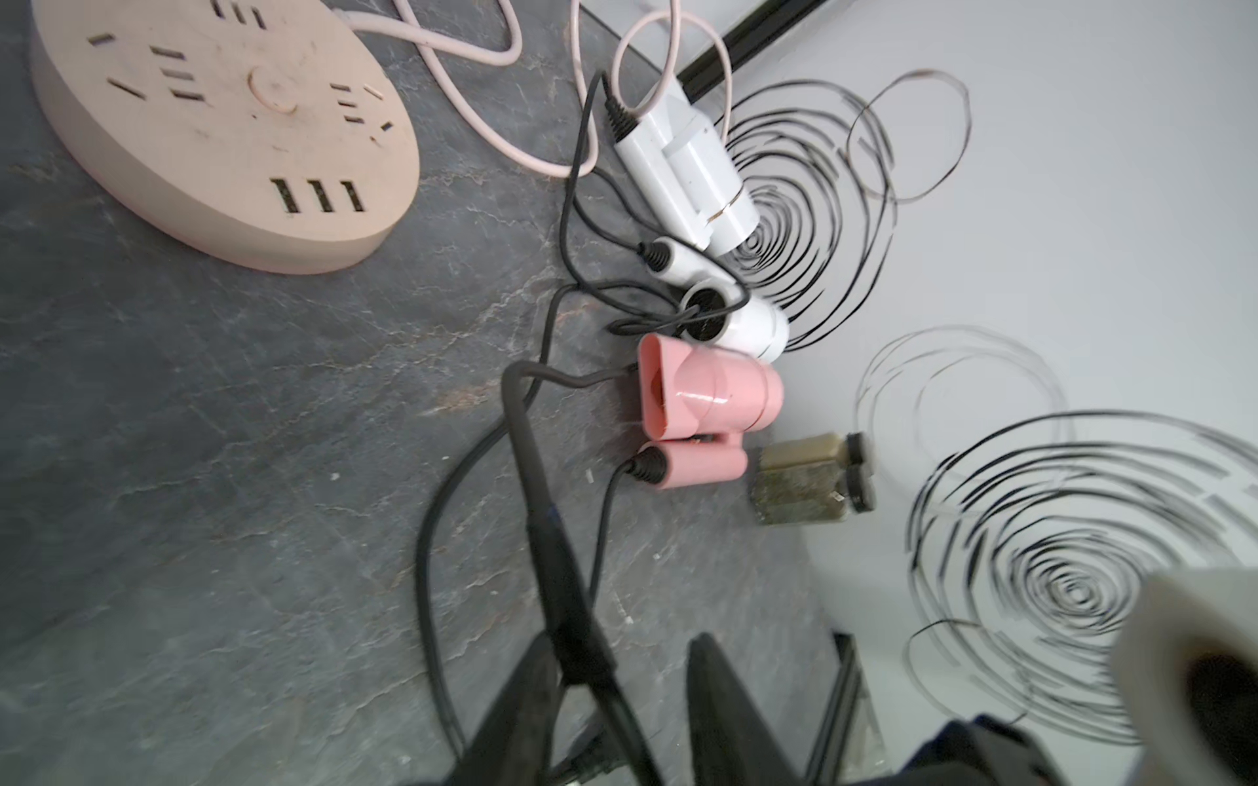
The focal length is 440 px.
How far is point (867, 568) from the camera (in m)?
0.566
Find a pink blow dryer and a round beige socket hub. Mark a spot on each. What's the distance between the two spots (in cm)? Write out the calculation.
Pink blow dryer: at (709, 391), depth ≈ 31.6 cm
Round beige socket hub: at (229, 112), depth ≈ 14.9 cm
Gap in the image plane ≈ 21.3 cm
Depth gap = 31.6 - 14.9 = 16.7 cm
Distance = √(gap in the image plane² + depth gap²) = √(21.3² + 16.7²) = 27.1 cm
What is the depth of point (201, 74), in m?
0.145
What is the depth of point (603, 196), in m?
0.368
